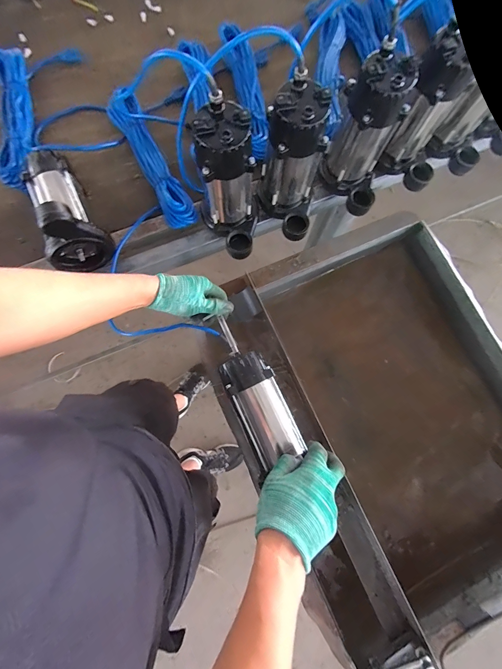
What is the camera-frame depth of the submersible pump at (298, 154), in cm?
54.2
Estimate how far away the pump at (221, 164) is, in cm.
53.5
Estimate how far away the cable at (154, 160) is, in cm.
63.6
